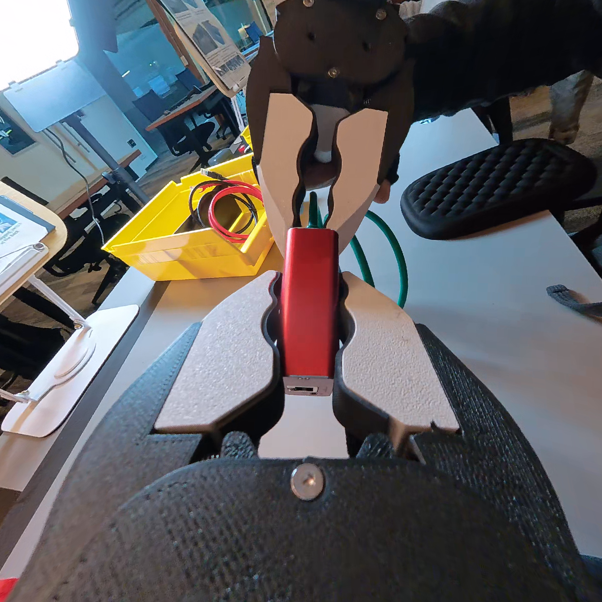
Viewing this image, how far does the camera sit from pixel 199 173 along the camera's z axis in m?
0.539

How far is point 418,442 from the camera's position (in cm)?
6.0

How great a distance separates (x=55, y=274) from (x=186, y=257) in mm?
2382

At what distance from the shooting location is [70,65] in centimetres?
58.8

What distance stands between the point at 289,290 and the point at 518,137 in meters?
2.022

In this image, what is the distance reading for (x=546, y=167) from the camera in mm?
282

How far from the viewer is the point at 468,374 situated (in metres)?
0.075

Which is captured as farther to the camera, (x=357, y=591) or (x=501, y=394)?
(x=501, y=394)

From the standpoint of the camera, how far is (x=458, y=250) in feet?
0.939

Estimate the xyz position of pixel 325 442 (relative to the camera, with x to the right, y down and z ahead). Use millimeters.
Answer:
(21, 116, 227)

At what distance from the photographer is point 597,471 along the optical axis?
0.153 m

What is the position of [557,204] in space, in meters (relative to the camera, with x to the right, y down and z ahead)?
(0.260, -0.098, 0.267)

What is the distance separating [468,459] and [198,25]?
4.415 ft

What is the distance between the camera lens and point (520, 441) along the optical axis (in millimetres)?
60

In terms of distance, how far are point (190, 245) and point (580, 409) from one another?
427 mm

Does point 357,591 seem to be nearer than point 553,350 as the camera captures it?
Yes

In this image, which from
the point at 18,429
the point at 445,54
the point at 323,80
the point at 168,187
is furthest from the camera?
the point at 168,187

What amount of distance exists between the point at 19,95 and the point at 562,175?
90.7 centimetres

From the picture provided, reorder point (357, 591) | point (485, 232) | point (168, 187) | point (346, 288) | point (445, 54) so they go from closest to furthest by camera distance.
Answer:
point (357, 591)
point (346, 288)
point (445, 54)
point (485, 232)
point (168, 187)

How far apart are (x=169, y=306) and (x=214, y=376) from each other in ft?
1.449

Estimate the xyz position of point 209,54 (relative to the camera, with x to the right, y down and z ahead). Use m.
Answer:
(-0.306, -0.825, 0.902)

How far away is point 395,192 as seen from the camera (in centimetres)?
39.9

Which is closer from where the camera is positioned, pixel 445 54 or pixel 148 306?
pixel 445 54
